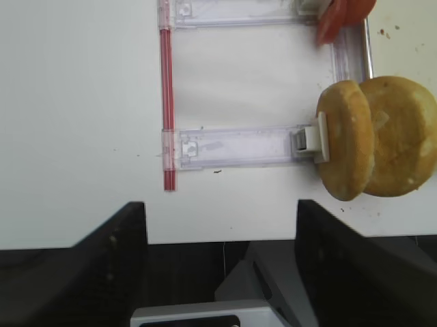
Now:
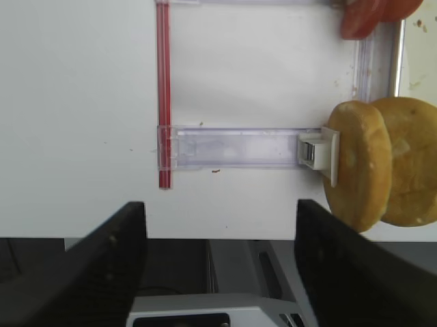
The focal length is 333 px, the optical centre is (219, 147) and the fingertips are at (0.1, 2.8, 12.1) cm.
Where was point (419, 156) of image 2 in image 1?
[397, 120]
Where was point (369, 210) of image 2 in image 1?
[358, 160]
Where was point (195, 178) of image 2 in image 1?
[199, 179]
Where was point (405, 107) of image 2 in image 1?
[378, 82]
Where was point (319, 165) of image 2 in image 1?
[311, 146]
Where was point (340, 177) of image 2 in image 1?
[331, 153]
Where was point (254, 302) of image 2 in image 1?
[263, 303]
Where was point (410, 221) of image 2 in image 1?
[403, 183]
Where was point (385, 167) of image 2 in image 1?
[365, 119]
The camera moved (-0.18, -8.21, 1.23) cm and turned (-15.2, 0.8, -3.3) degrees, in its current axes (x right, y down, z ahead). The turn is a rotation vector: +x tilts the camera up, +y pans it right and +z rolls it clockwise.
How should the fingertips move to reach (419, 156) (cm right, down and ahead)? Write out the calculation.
In image 1: (397, 120)
Lens distortion: small
Without the rotation = (397, 120) rotated by (15.2, -0.8, 3.3) degrees = (405, 39)
Parallax in y = 39 − 156 = -117 px
Pixels from centre = 39 − 147 = -108 px
Depth = (focal length × move down − pixels from centre × move ahead) ÷ parallax = (333 × (-8.21) − (-108) × 1.23) ÷ (-117) = (-2733.93 − (-132.84)) ÷ (-117) = -2601.09 ÷ (-117) = 22.2 cm
Right of the camera = (x − centre x) × depth ÷ focal length = (419 − 219) × 22.2 ÷ 333 = 13.3 cm
Down from the camera = (y − centre y) × depth ÷ focal length = (156 − 147) × 22.2 ÷ 333 = 0.6 cm
From the fingertips = (right, down, depth) − fingertips = (13.3, 0.6, 22.2) − (0.1, 2.8, 12.1) = (13.2, -2.2, 10.1) cm
Between the fingers? no
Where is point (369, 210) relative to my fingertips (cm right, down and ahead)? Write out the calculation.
In image 1: (358, 160)
Lens distortion: small
Without the rotation = (358, 160) rotated by (15.2, -0.8, 3.3) degrees = (357, 79)
Parallax in y = 79 − 210 = -131 px
Pixels from centre = 79 − 147 = -68 px
Depth = (focal length × move down − pixels from centre × move ahead) ÷ parallax = (333 × (-8.21) − (-68) × 1.23) ÷ (-131) = (-2733.93 − (-83.64)) ÷ (-131) = -2650.29 ÷ (-131) = 20.2 cm
Right of the camera ≈ 9.0 cm
Down from the camera ≈ 3.7 cm
From the fingertips = (right, down, depth) − fingertips = (9.0, 3.7, 20.2) − (0.1, 2.8, 12.1) = (8.9, 0.9, 8.1) cm
Between the fingers? no
